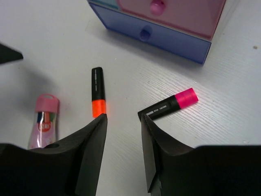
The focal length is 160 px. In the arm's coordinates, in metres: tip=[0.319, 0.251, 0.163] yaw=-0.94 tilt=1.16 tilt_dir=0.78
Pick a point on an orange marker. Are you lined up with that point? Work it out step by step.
Orange marker: pixel (97, 92)
Going straight down, the gripper lands at: (153, 129)
Error right in the image ≈ -0.107 m
Error up in the image ≈ 0.073 m
Image right, in the arm's axes = (cos(yaw), sin(yaw)) = (cos(-0.94), sin(-0.94)) = (0.590, -0.808)
Image up, in the arm's axes = (-sin(yaw), cos(yaw)) = (0.808, 0.590)
Move = error right × image right + error up × image up = -0.107 × (0.590, -0.808) + 0.073 × (0.808, 0.590) = (-0.004, 0.130) m
New position = tip + move = (0.319, 0.251) + (-0.004, 0.130) = (0.315, 0.381) m
Distance to move = √((-0.004)² + 0.130²) = 0.130 m
Lined up (within 0.02 m)? 0.130 ≥ 0.02, so no
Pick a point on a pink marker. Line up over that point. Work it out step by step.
Pink marker: pixel (169, 106)
Going straight down, the gripper lands at: (153, 129)
Error right in the image ≈ 0.031 m
Error up in the image ≈ 0.037 m
Image right, in the arm's axes = (cos(yaw), sin(yaw)) = (cos(-0.94), sin(-0.94)) = (0.590, -0.808)
Image up, in the arm's axes = (-sin(yaw), cos(yaw)) = (0.808, 0.590)
Move = error right × image right + error up × image up = 0.031 × (0.590, -0.808) + 0.037 × (0.808, 0.590) = (0.048, -0.003) m
New position = tip + move = (0.319, 0.251) + (0.048, -0.003) = (0.367, 0.248) m
Distance to move = √(0.048² + (-0.003)²) = 0.048 m
Lined up before moving (within 0.02 m)? 0.048 ≥ 0.02, so no
